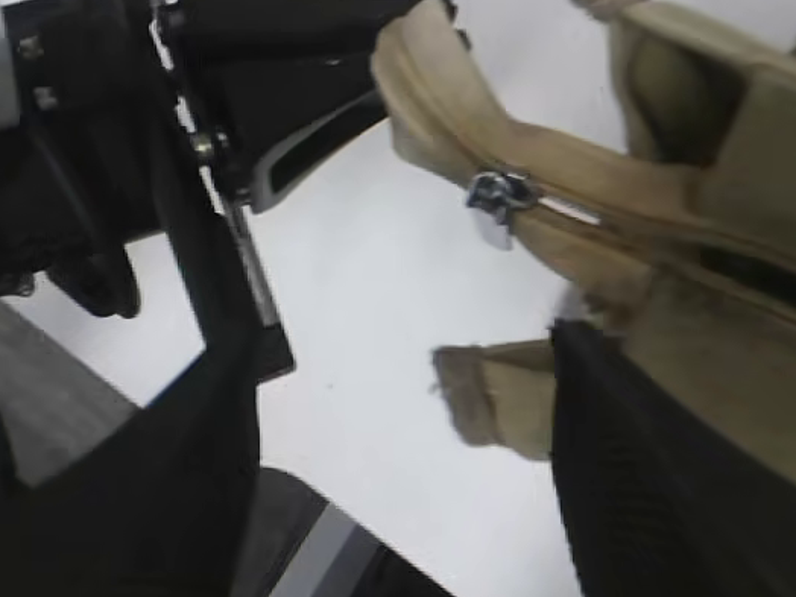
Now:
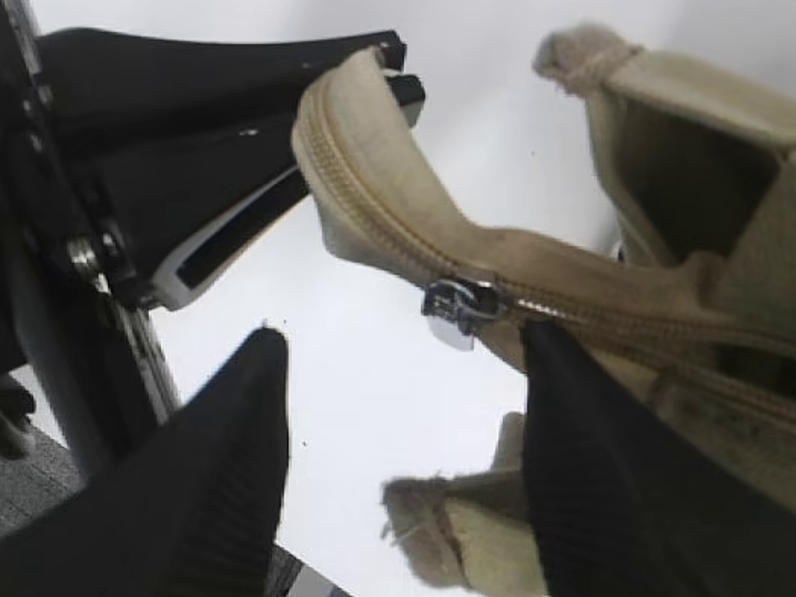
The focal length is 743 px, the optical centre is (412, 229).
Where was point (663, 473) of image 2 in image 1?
on the gripper
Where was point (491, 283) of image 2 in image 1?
[524, 177]
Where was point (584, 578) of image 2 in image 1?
on the gripper
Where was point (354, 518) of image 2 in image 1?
[371, 462]
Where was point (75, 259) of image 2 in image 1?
[196, 148]
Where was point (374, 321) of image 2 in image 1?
[402, 280]
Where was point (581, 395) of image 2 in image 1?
on the gripper
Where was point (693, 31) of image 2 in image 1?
hidden
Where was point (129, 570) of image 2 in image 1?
on the gripper
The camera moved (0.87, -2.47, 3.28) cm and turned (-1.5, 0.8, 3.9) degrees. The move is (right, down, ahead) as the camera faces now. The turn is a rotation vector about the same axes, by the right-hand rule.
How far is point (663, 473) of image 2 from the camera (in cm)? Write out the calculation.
Same point in image 1: it moves with the camera, so can't triangulate
Depth ≈ 7.8 cm
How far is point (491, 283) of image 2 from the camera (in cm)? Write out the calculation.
Same point in image 1: (524, 177)
Lens distortion: small
Without the rotation = (524, 177) rotated by (1.5, -0.8, -3.9) degrees = (509, 150)
Disparity in y = 150 - 283 = -133 px
Pixels from centre = 150 - 229 = -79 px
Depth = (focal length * move down - pixels from centre * move ahead) / disparity = (743 * (-2.47) - (-79) * 3.28) / (-133) = (-1835.21 - (-259.12)) / (-133) = -1576.09 / (-133) = 11.9 cm
